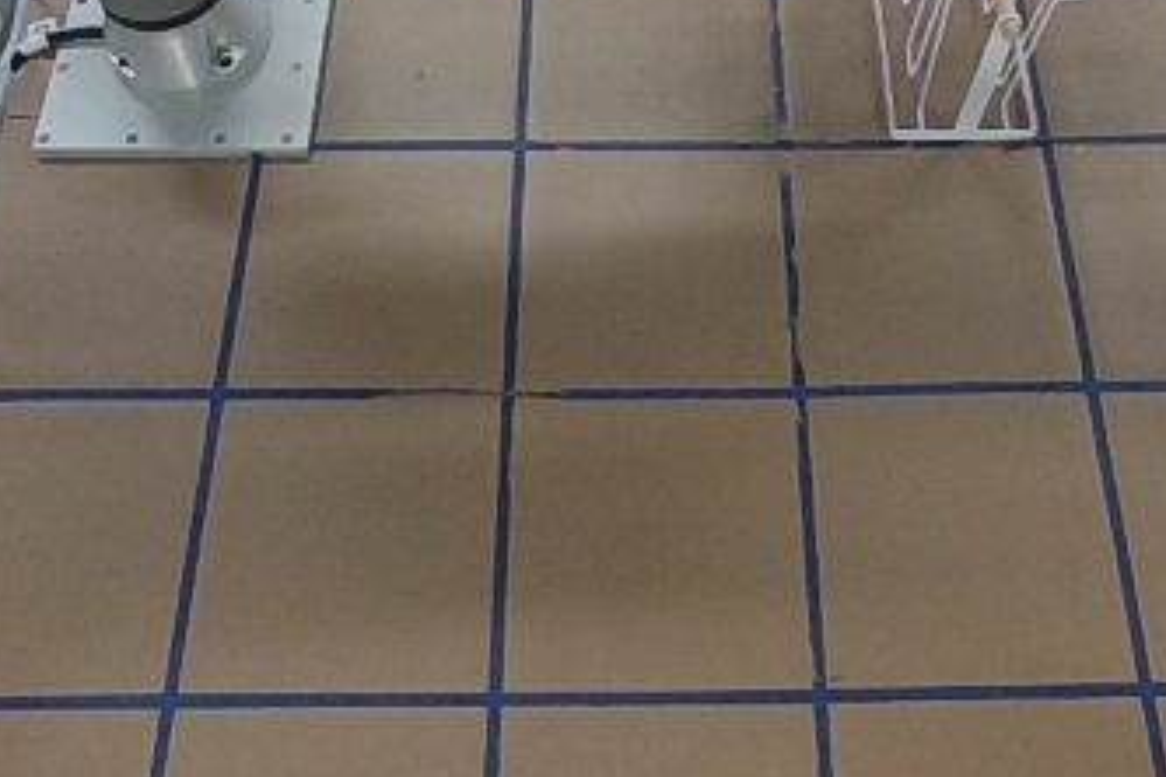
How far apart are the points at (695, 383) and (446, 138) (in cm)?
32.8
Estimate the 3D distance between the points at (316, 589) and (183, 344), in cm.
24.5
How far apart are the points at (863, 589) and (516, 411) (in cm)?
30.6
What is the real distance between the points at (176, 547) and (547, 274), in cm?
36.5
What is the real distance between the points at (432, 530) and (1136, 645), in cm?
53.7
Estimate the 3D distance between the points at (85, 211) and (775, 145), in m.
0.620
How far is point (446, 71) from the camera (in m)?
1.222
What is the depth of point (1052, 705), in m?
0.936
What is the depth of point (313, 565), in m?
0.996
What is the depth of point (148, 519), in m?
1.010
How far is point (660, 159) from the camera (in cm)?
117.5
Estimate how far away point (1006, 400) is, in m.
1.054
